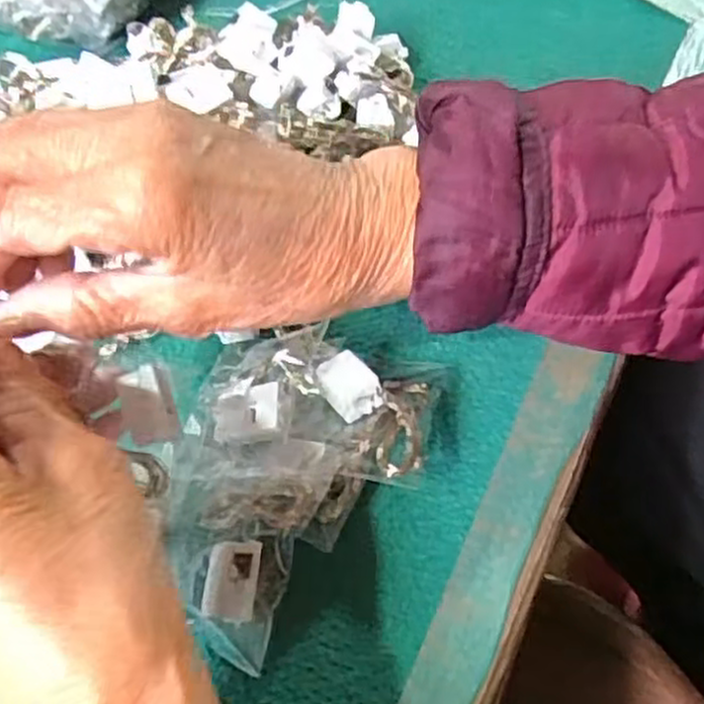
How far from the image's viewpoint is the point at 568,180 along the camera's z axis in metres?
0.258

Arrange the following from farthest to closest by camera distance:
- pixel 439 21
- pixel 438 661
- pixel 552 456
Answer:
pixel 439 21
pixel 552 456
pixel 438 661

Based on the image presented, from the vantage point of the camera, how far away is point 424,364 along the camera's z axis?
0.322 meters

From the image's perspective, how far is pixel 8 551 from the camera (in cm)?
18.7

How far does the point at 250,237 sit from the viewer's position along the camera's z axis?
232 millimetres

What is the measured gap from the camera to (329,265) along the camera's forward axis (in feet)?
0.813

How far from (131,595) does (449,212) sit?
0.146 m

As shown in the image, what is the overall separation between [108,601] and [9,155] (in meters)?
0.125

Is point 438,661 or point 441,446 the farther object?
point 441,446

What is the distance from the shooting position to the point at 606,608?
2.138 ft

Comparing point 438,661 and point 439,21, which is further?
point 439,21

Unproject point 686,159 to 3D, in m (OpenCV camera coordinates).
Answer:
(0.123, -0.070, 0.265)

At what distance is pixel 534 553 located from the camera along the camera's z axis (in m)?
0.270

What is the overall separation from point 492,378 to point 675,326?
0.248 feet

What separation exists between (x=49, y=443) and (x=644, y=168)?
0.211 m

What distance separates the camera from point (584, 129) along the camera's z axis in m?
0.269

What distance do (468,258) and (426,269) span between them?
0.014m

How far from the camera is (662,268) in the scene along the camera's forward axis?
10.62 inches

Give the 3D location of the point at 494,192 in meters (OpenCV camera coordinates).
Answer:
(0.049, -0.052, 0.248)

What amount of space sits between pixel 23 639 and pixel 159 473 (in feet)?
0.271

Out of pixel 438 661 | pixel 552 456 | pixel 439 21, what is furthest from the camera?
pixel 439 21

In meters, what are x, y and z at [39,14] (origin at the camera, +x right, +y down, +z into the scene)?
(-0.174, -0.193, 0.466)

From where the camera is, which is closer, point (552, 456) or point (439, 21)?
point (552, 456)
